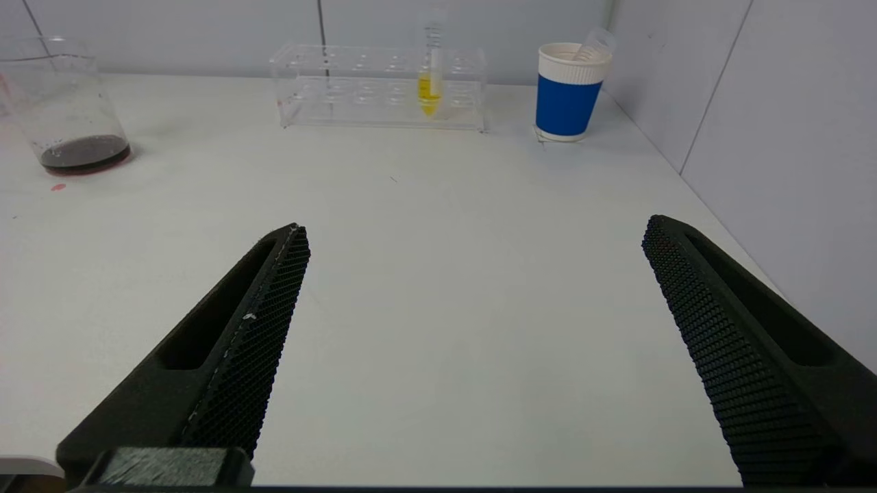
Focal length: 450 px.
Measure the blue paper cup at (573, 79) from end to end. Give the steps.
True span ≈ 11.1 cm
Endpoints: (570, 141), (576, 43)
Apparent span = √((576 − 570)² + (141 − 43)²) = 98 px
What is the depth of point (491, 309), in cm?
29.8
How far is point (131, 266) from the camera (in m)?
0.320
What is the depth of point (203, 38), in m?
0.636
